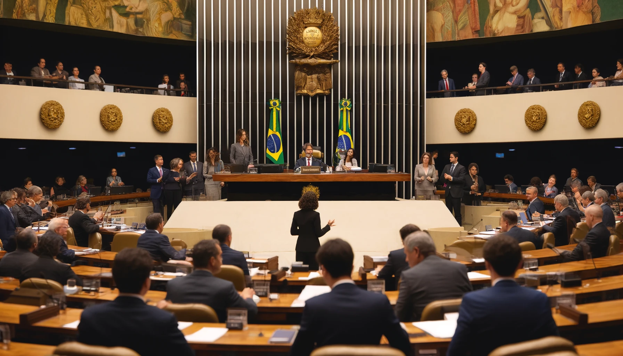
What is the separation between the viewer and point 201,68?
13930 mm

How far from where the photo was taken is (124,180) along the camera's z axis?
53.7 ft

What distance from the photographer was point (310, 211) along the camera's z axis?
6363 mm

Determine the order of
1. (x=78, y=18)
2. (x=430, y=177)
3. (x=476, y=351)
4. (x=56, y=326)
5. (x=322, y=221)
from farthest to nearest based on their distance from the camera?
1. (x=78, y=18)
2. (x=430, y=177)
3. (x=322, y=221)
4. (x=56, y=326)
5. (x=476, y=351)

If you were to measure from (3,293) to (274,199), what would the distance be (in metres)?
5.46

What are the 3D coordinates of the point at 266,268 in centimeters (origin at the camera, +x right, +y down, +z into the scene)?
(-37, 75, 454)

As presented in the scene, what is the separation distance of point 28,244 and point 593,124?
38.7 feet

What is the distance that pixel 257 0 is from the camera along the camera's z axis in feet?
45.6

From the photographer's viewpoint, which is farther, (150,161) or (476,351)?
(150,161)

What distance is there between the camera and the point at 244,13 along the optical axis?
13992 millimetres

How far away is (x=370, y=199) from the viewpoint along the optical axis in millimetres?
9438

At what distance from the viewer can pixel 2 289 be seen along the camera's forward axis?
13.7 feet

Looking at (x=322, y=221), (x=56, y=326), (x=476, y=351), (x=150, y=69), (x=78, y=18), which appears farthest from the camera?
(x=150, y=69)

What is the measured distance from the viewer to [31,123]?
12211mm

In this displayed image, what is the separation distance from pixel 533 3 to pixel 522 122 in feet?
9.61

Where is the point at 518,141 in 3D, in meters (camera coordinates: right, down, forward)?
(5.11, -0.90, 13.61)

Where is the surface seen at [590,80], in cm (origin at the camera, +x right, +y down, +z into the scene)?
(638, -222, 1256)

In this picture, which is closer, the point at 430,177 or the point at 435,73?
the point at 430,177

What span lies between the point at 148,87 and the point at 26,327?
42.4ft

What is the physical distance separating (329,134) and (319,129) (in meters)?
0.29

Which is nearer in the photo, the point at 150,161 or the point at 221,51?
the point at 221,51

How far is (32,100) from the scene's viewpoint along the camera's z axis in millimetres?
12203

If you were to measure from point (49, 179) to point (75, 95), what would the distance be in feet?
11.3
